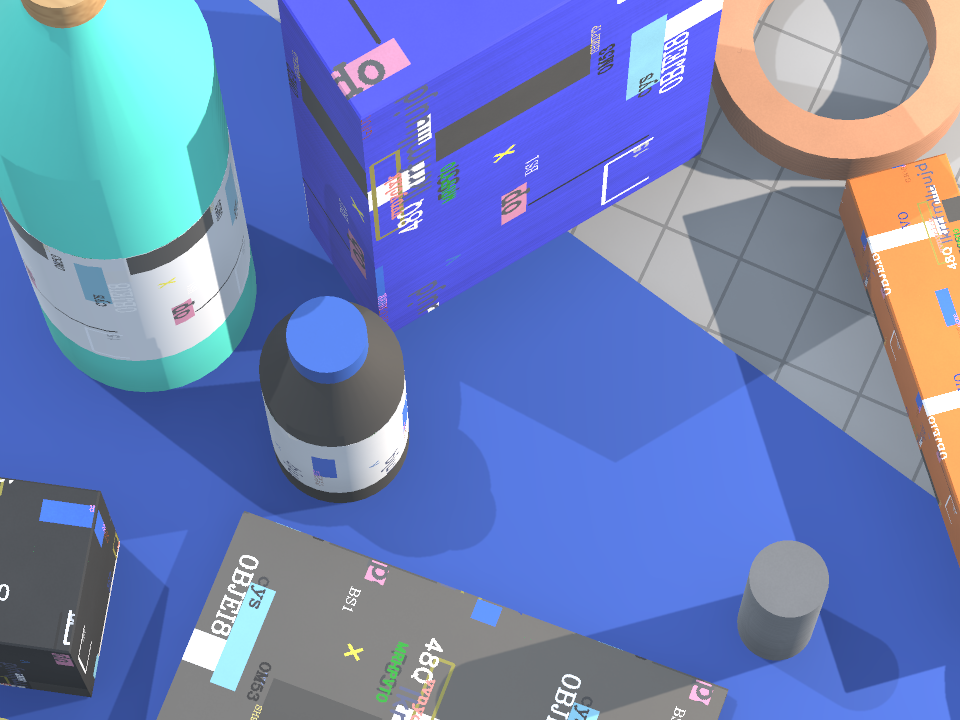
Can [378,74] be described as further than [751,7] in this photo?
No

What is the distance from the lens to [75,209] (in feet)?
3.961

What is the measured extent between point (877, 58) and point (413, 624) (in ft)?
1.031

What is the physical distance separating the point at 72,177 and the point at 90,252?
72 millimetres

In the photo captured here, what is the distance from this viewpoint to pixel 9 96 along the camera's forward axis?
1166 millimetres

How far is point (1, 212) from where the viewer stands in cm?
142.6

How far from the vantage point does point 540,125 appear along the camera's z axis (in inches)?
50.93

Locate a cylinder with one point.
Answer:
[782,599]

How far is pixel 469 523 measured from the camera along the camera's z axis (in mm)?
1383

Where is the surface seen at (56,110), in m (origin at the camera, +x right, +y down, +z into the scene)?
(-0.142, -0.084, 1.160)

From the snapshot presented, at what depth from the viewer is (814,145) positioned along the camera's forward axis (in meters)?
1.410

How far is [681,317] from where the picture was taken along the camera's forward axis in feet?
4.627

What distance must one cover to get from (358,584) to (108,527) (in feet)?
0.333

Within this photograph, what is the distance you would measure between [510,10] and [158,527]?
11.73 inches

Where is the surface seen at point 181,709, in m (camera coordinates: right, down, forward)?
(-0.117, 0.137, 1.349)

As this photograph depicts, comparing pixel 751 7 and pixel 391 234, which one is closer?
pixel 391 234

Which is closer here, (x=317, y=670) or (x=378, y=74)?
(x=378, y=74)

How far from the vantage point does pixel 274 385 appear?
4.264 feet
